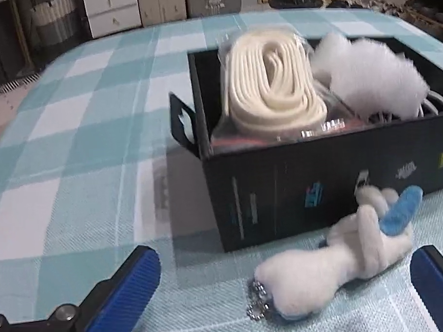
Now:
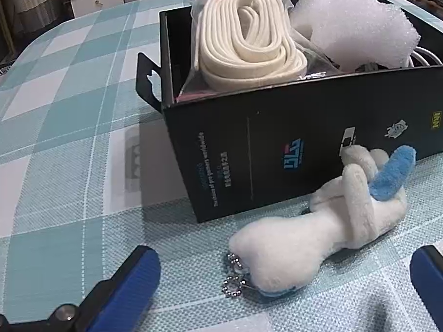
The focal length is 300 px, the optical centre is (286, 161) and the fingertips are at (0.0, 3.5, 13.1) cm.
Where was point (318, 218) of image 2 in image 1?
[334, 251]
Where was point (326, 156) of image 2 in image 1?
[342, 195]
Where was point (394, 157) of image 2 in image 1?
[403, 196]
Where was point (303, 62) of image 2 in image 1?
[323, 110]
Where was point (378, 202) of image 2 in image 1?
[388, 237]
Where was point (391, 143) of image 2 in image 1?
[401, 183]
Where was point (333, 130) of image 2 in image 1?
[349, 172]
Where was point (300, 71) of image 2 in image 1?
[321, 119]
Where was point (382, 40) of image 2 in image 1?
[396, 94]
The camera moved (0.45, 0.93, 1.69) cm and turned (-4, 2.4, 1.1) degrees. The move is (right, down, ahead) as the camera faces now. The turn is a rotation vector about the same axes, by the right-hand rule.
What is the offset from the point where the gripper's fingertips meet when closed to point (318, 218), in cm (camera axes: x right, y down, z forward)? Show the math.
Match in image 1: (334, 251)
Lens distortion: too large to triangulate
Estimated depth: about 13.0 cm
Right of the camera = (x - centre x) * depth / focal length = (318 - 286) * 13.0 / 300 = 1.4 cm
Down from the camera = (y - centre y) * depth / focal length = (218 - 161) * 13.0 / 300 = 2.5 cm
From the fingertips = (right, down, depth) - fingertips = (1.4, 2.5, 13.0) - (0.0, 3.5, 13.1) = (1.4, -1.0, -0.1) cm
Between the fingers? yes
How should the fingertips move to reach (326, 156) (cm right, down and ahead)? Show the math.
Match in image 1: (342, 195)
Lens distortion: small
Corrected for the turn = (342, 195) rotated by (4, -2.4, -1.1) degrees = (329, 173)
Shift in y = 173 - 156 = 17 px
Pixels from centre = 173 - 161 = 12 px
Depth = (focal length * move down - pixels from centre * move ahead) / shift = (300 * 0.93 - 12 * 1.69) / 17 = (279 - 20.28) / 17 = 258.72 / 17 = 15.2 cm
Right of the camera = (x - centre x) * depth / focal length = (326 - 286) * 15.2 / 300 = 2.0 cm
Down from the camera = (y - centre y) * depth / focal length = (156 - 161) * 15.2 / 300 = -0.3 cm
From the fingertips = (right, down, depth) - fingertips = (2.0, -0.3, 15.2) - (0.0, 3.5, 13.1) = (2.0, -3.8, 2.1) cm
Between the fingers? no
